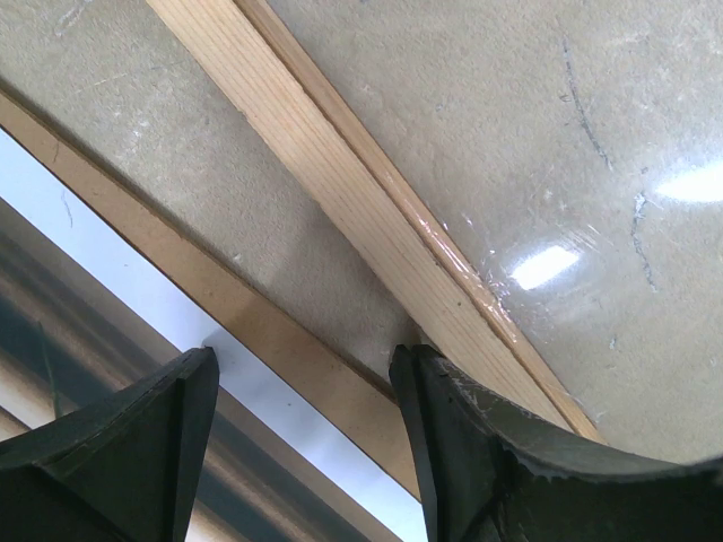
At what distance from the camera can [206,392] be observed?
0.133m

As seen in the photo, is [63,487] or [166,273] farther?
[166,273]

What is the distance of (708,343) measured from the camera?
149 millimetres

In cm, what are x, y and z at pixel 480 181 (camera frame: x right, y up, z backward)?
(3.2, 2.4, -13.3)

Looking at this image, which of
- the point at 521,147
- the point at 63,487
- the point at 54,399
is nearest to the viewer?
the point at 63,487

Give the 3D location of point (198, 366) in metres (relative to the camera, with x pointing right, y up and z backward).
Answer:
(-0.043, -0.025, -0.124)

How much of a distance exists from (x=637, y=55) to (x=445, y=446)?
10.5cm

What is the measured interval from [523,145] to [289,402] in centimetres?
10.3

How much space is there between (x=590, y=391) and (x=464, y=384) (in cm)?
6.8

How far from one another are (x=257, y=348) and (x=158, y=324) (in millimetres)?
31

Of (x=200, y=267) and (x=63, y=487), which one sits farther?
(x=200, y=267)

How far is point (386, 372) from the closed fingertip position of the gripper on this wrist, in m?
0.024

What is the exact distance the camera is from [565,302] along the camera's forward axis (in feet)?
0.475

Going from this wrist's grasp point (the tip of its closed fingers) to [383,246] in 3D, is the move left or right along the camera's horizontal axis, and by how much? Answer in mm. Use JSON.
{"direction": "right", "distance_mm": 21}

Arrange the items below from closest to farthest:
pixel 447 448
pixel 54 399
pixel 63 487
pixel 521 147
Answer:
pixel 63 487 < pixel 447 448 < pixel 521 147 < pixel 54 399

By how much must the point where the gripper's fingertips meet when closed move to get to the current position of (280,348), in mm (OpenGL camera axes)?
(-10, 3, -1)

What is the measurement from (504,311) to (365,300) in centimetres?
4.1

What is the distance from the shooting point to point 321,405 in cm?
15.6

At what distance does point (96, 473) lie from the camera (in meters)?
0.072

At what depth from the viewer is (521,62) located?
0.403 ft

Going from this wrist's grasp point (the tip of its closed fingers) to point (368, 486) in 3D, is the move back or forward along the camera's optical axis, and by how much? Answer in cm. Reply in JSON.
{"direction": "forward", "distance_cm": 1.9}

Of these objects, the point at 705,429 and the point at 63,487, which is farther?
the point at 705,429

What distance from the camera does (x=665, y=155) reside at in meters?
0.131

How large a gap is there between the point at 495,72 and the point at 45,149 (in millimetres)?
121

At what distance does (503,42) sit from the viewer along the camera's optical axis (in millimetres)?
121

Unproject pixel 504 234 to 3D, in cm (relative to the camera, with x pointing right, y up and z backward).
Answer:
(4.0, 1.0, -13.8)

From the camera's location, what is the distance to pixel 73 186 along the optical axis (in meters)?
0.131
